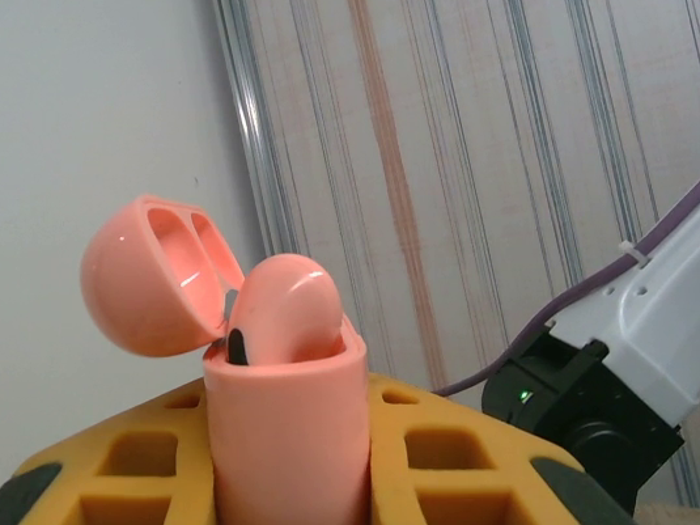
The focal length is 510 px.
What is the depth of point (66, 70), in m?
0.73
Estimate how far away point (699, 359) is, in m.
0.25
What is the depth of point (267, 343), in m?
0.06
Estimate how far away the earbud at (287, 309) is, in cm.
7.0
